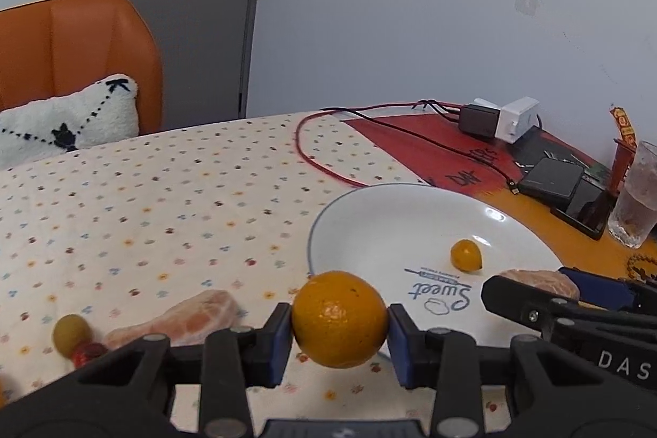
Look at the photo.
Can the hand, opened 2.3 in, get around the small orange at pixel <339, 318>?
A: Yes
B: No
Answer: A
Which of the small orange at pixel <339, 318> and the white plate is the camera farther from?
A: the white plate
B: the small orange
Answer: A
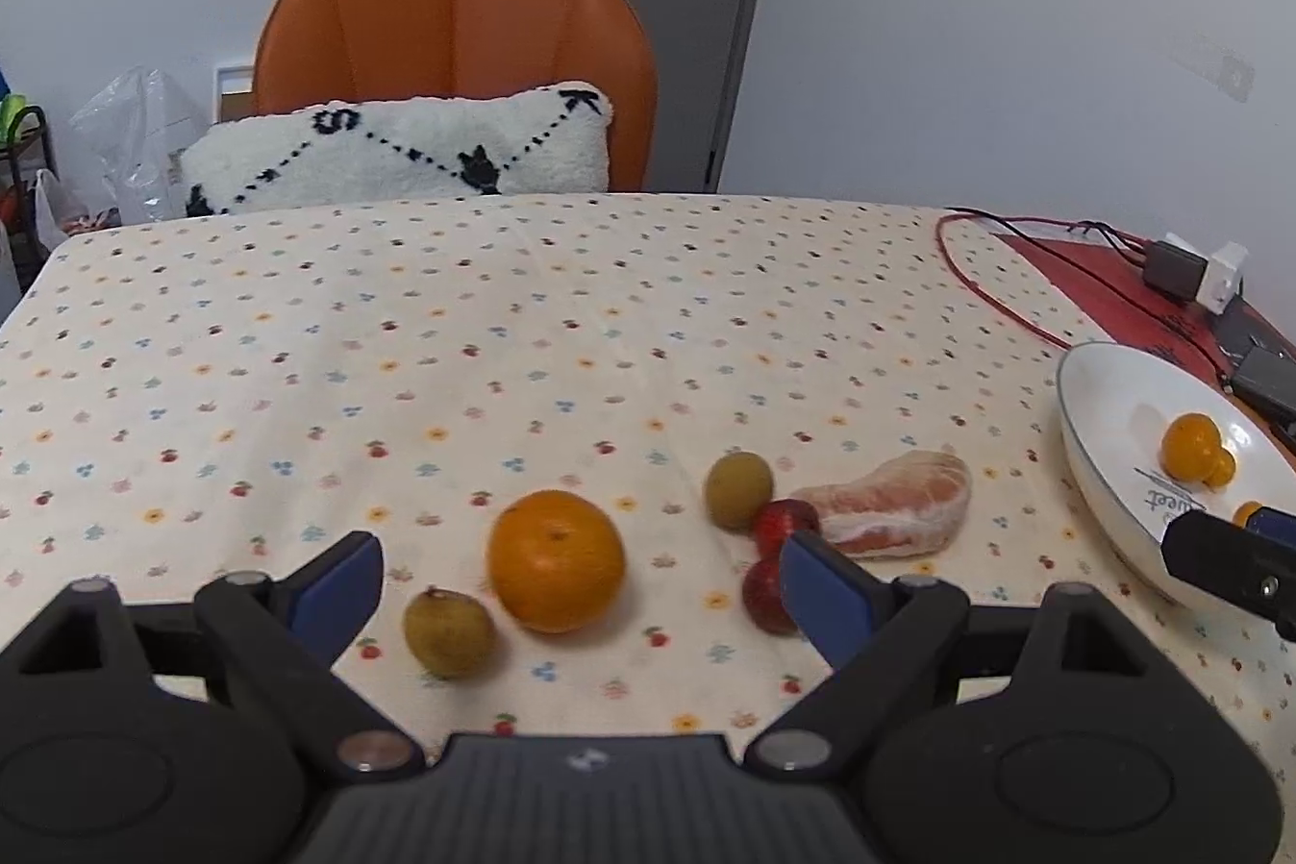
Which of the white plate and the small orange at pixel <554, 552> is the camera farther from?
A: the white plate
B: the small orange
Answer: A
